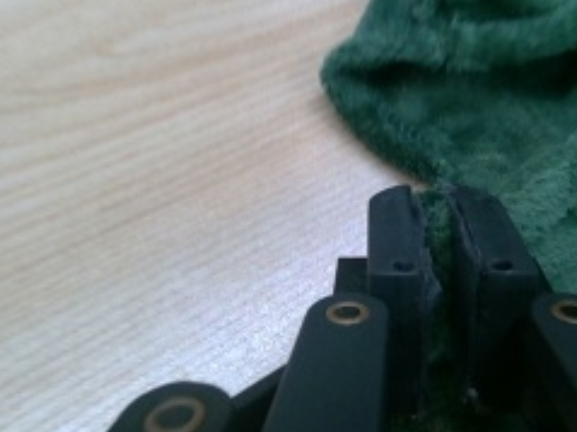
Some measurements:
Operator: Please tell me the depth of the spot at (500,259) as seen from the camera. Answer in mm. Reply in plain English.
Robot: In this image, the depth of the spot at (500,259) is roughly 75 mm.
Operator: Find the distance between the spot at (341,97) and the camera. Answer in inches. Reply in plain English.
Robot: Seen from the camera, the spot at (341,97) lies at a depth of 4.5 in.
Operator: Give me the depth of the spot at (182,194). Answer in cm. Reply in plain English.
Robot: From where the picture was taken, the spot at (182,194) is about 13.2 cm away.
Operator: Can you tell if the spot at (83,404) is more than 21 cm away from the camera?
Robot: No.
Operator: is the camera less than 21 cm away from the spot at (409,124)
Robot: Yes.
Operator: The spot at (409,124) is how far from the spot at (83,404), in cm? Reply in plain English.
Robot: A string stretched from the spot at (83,404) to the spot at (409,124) would measure 9.0 cm.
